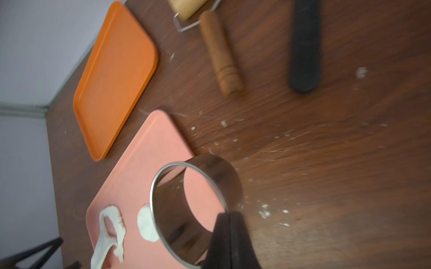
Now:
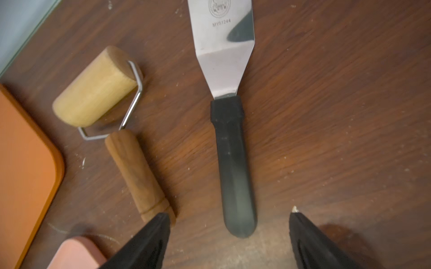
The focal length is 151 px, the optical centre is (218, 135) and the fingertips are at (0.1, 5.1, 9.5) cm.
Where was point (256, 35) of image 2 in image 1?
out of view
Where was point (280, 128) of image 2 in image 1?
out of view
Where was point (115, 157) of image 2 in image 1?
[206, 31]
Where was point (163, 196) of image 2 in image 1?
[236, 66]
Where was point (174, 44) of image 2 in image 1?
out of view
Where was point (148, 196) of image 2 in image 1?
[227, 58]
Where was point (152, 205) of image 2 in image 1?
[229, 66]
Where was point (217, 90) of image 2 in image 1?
out of view
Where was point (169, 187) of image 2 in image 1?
[240, 65]
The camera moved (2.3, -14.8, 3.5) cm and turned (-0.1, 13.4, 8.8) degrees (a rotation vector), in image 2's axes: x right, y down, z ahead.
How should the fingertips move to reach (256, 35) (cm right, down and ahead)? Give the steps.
In image 1: out of view, so can't triangulate
Depth ≈ 15.0 cm
Right of the camera ≈ 3.7 cm
Down from the camera ≈ -9.3 cm
From the fingertips = (right, down, depth) − fingertips = (3.7, -9.3, 15.0) − (0.1, 5.1, 9.5) = (3.6, -14.4, 5.5) cm
Is that point where the fingertips would close? no
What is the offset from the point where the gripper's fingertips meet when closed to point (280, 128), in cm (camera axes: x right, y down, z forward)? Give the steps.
In image 1: out of view, so can't triangulate
Depth ≈ 14.8 cm
Right of the camera = (x − centre x) × depth ÷ focal length = (280 − 218) × 14.8 ÷ 151 = 6.1 cm
Down from the camera = (y − centre y) × depth ÷ focal length = (128 − 135) × 14.8 ÷ 151 = -0.7 cm
From the fingertips = (right, down, depth) − fingertips = (6.1, -0.7, 14.8) − (0.1, 5.1, 9.5) = (6.0, -5.8, 5.3) cm
Is that point where the fingertips would close? no
